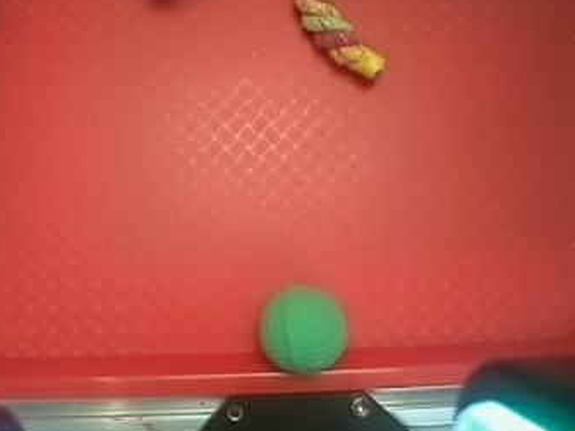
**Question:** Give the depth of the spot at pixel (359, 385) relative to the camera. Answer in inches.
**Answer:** 11 inches

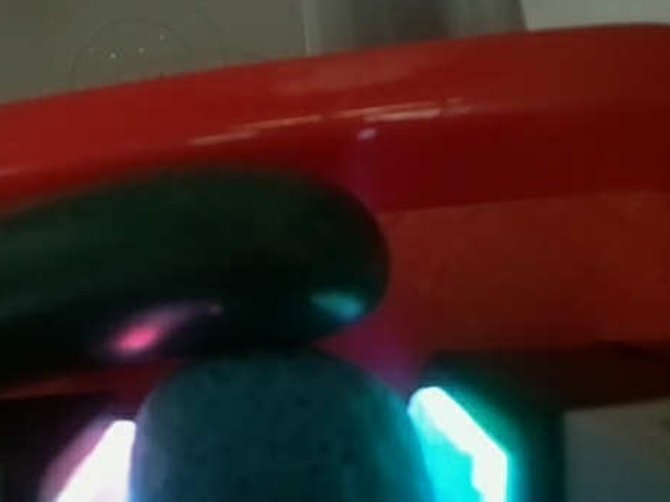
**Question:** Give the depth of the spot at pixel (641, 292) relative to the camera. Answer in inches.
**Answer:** 3 inches

